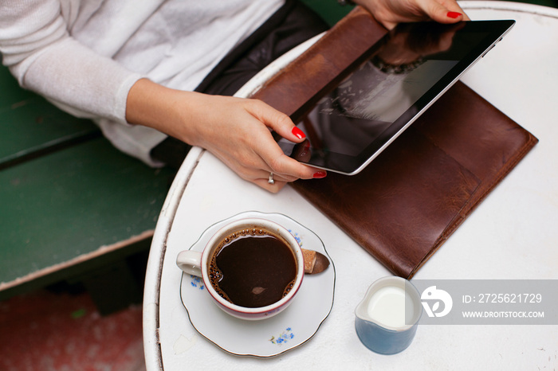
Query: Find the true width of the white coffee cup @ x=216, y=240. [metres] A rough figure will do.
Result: 0.08 metres
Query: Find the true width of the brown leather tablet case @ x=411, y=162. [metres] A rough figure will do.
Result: 0.23 metres
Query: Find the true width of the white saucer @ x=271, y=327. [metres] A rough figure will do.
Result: 0.13 metres
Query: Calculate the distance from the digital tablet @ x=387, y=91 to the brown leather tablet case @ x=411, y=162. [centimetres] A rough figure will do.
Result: 8 centimetres
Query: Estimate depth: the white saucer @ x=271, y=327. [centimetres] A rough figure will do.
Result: 53 centimetres
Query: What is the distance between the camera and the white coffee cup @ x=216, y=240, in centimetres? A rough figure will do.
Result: 52 centimetres
